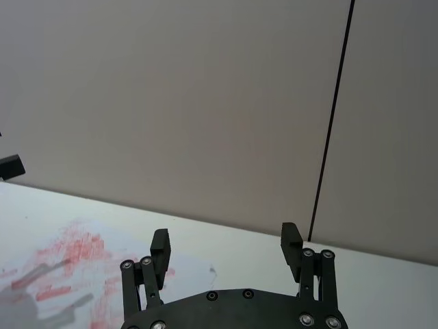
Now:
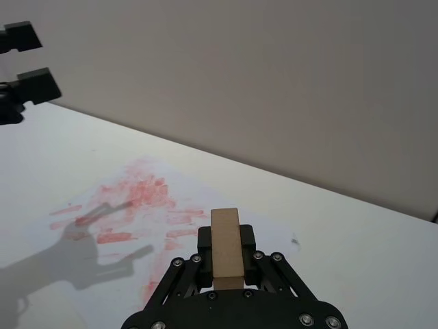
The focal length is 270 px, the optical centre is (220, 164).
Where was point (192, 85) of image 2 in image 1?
[122, 153]
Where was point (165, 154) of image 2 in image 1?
[99, 214]
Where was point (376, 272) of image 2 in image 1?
[272, 283]
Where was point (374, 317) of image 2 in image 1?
hidden
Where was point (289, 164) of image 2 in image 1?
[207, 211]
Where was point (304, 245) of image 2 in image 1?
[220, 272]
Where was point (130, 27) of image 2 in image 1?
[65, 108]
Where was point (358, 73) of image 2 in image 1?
[243, 141]
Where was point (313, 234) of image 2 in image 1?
[226, 263]
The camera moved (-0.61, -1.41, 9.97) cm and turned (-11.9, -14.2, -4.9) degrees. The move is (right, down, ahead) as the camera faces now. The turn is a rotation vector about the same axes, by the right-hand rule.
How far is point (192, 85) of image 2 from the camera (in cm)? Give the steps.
Same point in image 1: (122, 153)
Lens distortion: small
With the camera's turn undone = (122, 153) rotated by (11.9, 14.2, 4.9) degrees = (195, 92)
Shift in y = 92 − 85 = 7 px, too small to triangulate
Depth by eye ≈ 42.8 cm
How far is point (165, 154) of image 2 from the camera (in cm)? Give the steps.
Same point in image 1: (99, 214)
Lens distortion: small
With the camera's turn undone = (99, 214) rotated by (11.9, 14.2, 4.9) degrees = (173, 149)
Shift in x = 173 − 165 = 8 px, too small to triangulate
Depth by eye ≈ 44.6 cm
